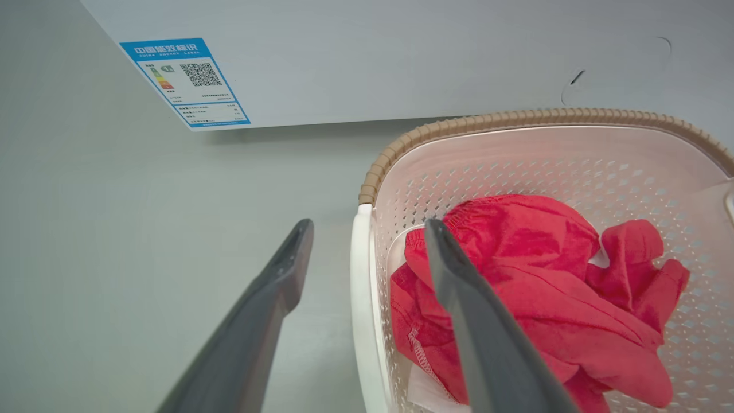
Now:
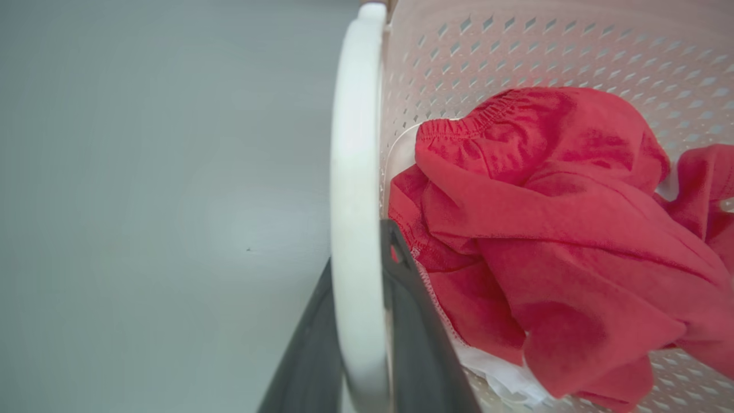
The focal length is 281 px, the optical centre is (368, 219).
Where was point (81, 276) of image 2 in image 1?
[156, 370]
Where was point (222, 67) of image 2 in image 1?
[262, 202]
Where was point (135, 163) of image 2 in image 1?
[200, 277]
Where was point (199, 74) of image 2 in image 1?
[246, 208]
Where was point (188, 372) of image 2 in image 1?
out of view
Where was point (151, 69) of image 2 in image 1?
[212, 208]
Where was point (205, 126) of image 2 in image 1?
[251, 245]
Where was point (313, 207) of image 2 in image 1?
[333, 300]
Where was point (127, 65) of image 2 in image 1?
[195, 207]
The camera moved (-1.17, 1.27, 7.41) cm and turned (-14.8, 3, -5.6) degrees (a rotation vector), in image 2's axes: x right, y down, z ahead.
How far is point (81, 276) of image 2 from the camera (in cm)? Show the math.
In image 1: (156, 370)
Lens distortion: too large to triangulate
Depth by eye: about 20.0 cm
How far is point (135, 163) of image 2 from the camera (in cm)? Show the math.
In image 1: (200, 277)
Lens distortion: too large to triangulate
Depth by eye: about 21.3 cm
